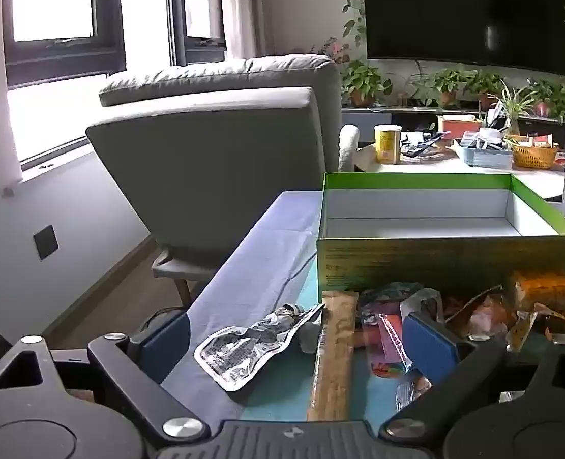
Tell me how far into the scene the spot at (222,6) sits, measured from the camera. Give it in m. -> 2.16 metres
What is the true 3D distance from the spot at (264,185) to the spot at (302,269)? Give it in m. -> 0.46 metres
Q: distance between the spot at (504,104) and the spot at (279,49)? Give it in m. -> 1.80 metres
The spot at (302,269) is less than 0.99 metres from camera, true? -> Yes
Between the spot at (222,6) and the spot at (281,141), how far is it? Give it in m. -> 1.96 metres
What's the distance to the spot at (90,94) from the camera position? Give it in m. -> 1.31 metres
